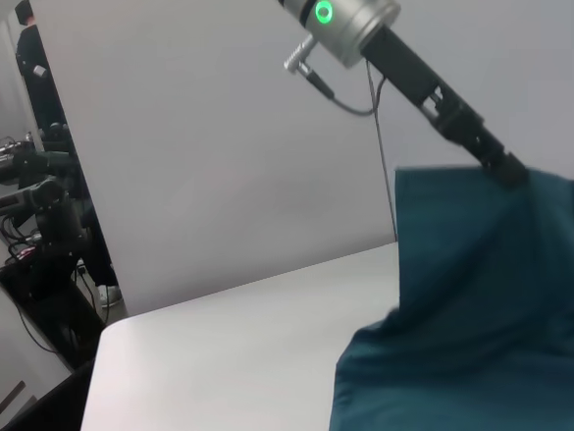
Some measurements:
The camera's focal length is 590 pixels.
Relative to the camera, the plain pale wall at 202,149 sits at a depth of 81 cm.
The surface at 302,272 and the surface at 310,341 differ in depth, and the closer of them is the surface at 310,341.
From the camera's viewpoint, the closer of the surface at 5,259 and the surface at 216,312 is the surface at 216,312.
